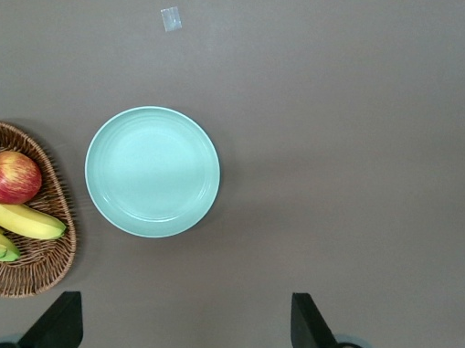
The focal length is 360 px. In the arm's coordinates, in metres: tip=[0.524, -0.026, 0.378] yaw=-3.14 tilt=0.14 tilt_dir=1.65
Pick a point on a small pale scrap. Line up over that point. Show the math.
Small pale scrap: at (172, 20)
Spot straight below the gripper: (200, 150)
Gap right in the picture ~ -0.035 m
Gap up in the picture ~ 0.185 m
Picture right, in the arm's axes = (cos(yaw), sin(yaw)) = (cos(-3.14), sin(-3.14)) = (-1.000, -0.002)
Picture up, in the arm's axes = (-sin(yaw), cos(yaw)) = (0.002, -1.000)
Move = gap right * picture right + gap up * picture up = -0.035 * (-1.000, -0.002) + 0.185 * (0.002, -1.000) = (0.035, -0.185) m
Goal = tip + move = (0.524, -0.026) + (0.035, -0.185) = (0.559, -0.211) m
Length of the move = sqrt(0.035**2 + (-0.185)**2) = 0.188 m
Lined up to begin with (within 0.02 m)? 0.188 >= 0.02, so no
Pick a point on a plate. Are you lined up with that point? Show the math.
Plate: at (151, 160)
Spot straight below the gripper: (200, 150)
Gap right in the picture ~ -0.074 m
Gap up in the picture ~ -0.014 m
Picture right, in the arm's axes = (cos(yaw), sin(yaw)) = (cos(-3.14), sin(-3.14)) = (-1.000, -0.002)
Picture up, in the arm's axes = (-sin(yaw), cos(yaw)) = (0.002, -1.000)
Move = gap right * picture right + gap up * picture up = -0.074 * (-1.000, -0.002) + (-0.014) * (0.002, -1.000) = (0.074, 0.014) m
Goal = tip + move = (0.524, -0.026) + (0.074, 0.014) = (0.598, -0.012) m
Length of the move = sqrt(0.074**2 + 0.014**2) = 0.075 m
Lined up (within 0.02 m)? 0.075 >= 0.02, so no
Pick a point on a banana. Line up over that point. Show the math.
Banana: at (21, 219)
Spot straight below the gripper: (200, 150)
Gap right in the picture ~ -0.259 m
Gap up in the picture ~ -0.088 m
Picture right, in the arm's axes = (cos(yaw), sin(yaw)) = (cos(-3.14), sin(-3.14)) = (-1.000, -0.002)
Picture up, in the arm's axes = (-sin(yaw), cos(yaw)) = (0.002, -1.000)
Move = gap right * picture right + gap up * picture up = -0.259 * (-1.000, -0.002) + (-0.088) * (0.002, -1.000) = (0.259, 0.089) m
Goal = tip + move = (0.524, -0.026) + (0.259, 0.089) = (0.783, 0.063) m
Length of the move = sqrt(0.259**2 + 0.089**2) = 0.274 m
Lined up to begin with (within 0.02 m)? 0.274 >= 0.02, so no
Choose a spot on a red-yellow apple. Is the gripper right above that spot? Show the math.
Red-yellow apple: at (9, 180)
Spot straight below the gripper: (200, 150)
Gap right in the picture ~ -0.252 m
Gap up in the picture ~ -0.022 m
Picture right, in the arm's axes = (cos(yaw), sin(yaw)) = (cos(-3.14), sin(-3.14)) = (-1.000, -0.002)
Picture up, in the arm's axes = (-sin(yaw), cos(yaw)) = (0.002, -1.000)
Move = gap right * picture right + gap up * picture up = -0.252 * (-1.000, -0.002) + (-0.022) * (0.002, -1.000) = (0.252, 0.023) m
Goal = tip + move = (0.524, -0.026) + (0.252, 0.023) = (0.776, -0.003) m
Length of the move = sqrt(0.252**2 + 0.023**2) = 0.253 m
Lined up (within 0.02 m)? 0.253 >= 0.02, so no
